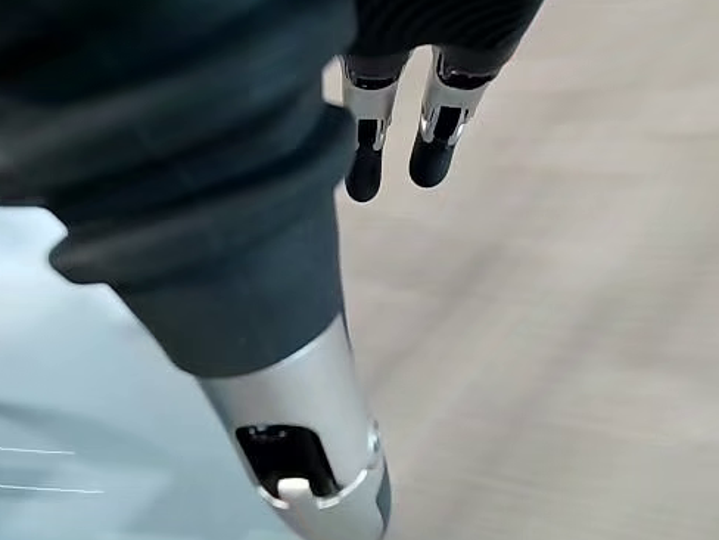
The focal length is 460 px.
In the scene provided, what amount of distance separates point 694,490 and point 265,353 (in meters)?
0.58

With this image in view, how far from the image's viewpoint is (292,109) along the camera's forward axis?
57 mm

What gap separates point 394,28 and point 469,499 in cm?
53.7

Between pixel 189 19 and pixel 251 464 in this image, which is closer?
pixel 189 19

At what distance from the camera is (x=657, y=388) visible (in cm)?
55.3

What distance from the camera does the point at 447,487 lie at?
0.54 metres

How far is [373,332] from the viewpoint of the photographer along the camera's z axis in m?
0.71

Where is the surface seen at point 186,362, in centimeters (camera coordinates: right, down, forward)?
(-2.6, 1.4, 6.6)

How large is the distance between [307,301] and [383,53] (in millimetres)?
76

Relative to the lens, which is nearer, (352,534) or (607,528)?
(352,534)

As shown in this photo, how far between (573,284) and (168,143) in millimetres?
695

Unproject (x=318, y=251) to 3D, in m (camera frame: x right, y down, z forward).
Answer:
(-0.006, -0.003, 0.068)

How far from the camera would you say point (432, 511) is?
52.7 centimetres

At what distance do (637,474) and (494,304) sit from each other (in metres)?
0.27

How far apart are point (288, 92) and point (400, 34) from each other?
2.43 inches

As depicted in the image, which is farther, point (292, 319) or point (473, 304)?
point (473, 304)

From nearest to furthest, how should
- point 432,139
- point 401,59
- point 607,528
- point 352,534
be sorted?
point 352,534, point 401,59, point 432,139, point 607,528

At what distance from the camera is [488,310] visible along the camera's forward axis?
678 mm

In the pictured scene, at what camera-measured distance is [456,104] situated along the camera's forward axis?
7.37 inches

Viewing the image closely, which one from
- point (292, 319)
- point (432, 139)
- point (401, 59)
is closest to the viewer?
point (292, 319)

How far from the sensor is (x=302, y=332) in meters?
0.07

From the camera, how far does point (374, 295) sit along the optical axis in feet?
2.48

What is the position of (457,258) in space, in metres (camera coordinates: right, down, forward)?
(0.152, -0.016, 0.754)
